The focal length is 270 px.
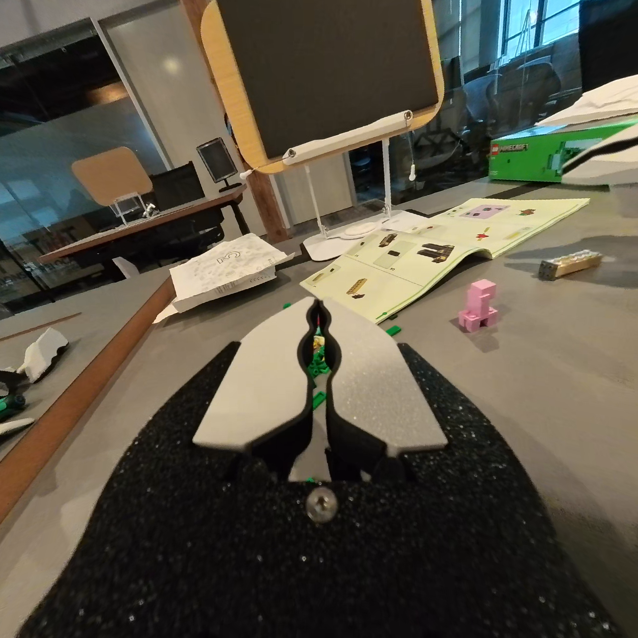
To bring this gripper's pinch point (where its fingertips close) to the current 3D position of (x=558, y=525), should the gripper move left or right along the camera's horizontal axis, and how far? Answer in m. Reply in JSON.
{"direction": "right", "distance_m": 0.106}

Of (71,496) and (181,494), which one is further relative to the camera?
(71,496)

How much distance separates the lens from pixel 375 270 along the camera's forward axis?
0.355m

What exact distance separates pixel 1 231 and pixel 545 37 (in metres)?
7.993

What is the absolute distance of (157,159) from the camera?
3266 millimetres

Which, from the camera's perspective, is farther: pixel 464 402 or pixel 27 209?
pixel 27 209

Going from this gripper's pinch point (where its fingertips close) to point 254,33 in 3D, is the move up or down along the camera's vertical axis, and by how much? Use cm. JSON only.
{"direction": "up", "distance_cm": 40.8}

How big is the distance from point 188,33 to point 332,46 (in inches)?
145.67

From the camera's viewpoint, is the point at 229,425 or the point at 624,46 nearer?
the point at 229,425

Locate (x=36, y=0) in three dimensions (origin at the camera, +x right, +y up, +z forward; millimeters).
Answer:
(-2601, 2925, 2461)

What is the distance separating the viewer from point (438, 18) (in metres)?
4.708

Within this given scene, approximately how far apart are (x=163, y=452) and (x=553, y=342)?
0.826 feet

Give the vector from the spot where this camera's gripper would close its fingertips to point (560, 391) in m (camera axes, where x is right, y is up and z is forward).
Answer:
(0.151, -0.055, 0.024)

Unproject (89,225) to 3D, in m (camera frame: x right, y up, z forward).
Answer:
(-3.038, 1.245, 3.549)

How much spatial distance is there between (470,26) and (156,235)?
621.3 centimetres

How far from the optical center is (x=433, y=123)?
3399mm

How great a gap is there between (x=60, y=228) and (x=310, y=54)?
4.681 m

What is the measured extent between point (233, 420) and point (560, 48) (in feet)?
14.907

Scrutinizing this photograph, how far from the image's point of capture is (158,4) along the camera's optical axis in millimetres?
2608

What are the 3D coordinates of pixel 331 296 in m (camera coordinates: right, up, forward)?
(0.017, 0.029, 0.346)

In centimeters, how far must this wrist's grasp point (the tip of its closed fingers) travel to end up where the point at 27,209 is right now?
508.9

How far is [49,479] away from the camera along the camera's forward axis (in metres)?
0.220

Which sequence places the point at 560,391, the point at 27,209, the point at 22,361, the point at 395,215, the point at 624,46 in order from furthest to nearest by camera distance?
the point at 27,209, the point at 624,46, the point at 395,215, the point at 22,361, the point at 560,391

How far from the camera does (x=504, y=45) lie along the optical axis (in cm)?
431.2

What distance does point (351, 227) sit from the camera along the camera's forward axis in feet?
1.791

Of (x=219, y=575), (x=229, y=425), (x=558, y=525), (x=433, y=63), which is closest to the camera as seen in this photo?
(x=219, y=575)

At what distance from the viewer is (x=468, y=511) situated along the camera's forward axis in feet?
0.161
